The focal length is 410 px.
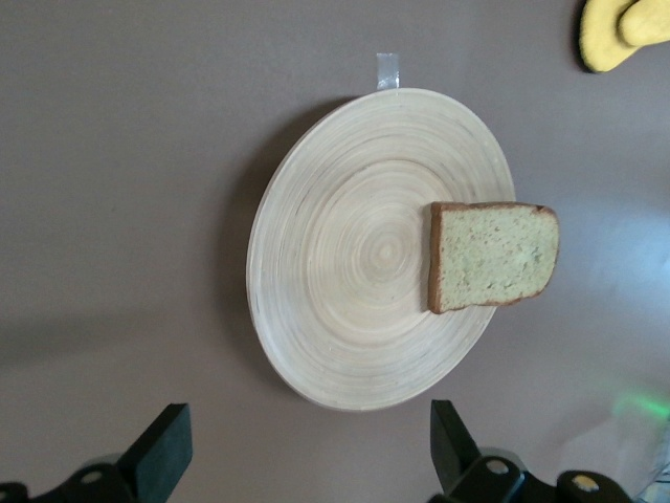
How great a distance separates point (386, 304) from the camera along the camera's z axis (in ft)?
1.386

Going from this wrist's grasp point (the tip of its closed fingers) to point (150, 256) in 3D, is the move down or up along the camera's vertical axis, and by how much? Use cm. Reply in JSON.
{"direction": "up", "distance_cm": 6.2}

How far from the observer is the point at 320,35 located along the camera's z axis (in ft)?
1.068

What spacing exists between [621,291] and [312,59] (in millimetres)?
654

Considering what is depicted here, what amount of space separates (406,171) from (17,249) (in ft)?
1.023

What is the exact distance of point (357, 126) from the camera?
33.2 cm

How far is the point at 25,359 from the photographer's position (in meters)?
0.284

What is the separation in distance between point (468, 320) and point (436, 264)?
8.9 cm

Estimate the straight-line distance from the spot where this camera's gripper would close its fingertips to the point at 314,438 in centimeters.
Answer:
30.8

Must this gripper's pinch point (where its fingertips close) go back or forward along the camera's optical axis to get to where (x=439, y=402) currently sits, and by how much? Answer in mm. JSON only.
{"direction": "back", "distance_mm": 22}

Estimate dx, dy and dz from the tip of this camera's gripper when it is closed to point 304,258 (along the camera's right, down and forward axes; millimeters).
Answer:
(-19, -60, 189)

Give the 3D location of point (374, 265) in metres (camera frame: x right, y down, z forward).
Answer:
(0.036, 0.009, 0.402)

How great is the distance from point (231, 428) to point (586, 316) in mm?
571

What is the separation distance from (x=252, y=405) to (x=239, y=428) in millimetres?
25

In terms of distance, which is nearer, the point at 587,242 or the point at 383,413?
the point at 383,413

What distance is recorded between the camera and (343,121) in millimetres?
319

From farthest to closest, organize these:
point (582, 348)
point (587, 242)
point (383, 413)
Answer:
point (582, 348)
point (587, 242)
point (383, 413)

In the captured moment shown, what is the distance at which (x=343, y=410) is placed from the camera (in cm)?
39.7

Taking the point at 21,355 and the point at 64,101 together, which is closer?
the point at 64,101

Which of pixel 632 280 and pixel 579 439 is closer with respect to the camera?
pixel 632 280

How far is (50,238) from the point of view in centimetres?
27.3

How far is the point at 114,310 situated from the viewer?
30.4 cm

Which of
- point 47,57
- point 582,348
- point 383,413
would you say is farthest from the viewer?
point 582,348

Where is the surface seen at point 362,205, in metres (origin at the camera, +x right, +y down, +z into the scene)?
(0.023, -0.046, 0.377)

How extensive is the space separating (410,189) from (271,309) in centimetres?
17.8

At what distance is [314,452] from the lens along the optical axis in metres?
0.444

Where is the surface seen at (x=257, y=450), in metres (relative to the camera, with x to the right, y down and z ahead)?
(-0.082, 0.194, 0.405)
